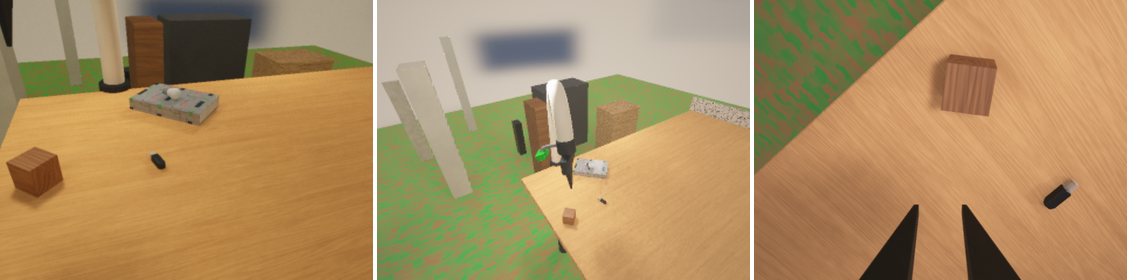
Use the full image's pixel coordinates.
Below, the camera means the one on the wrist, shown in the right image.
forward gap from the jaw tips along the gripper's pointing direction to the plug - 20.1 centimetres
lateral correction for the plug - right 15.4 centimetres
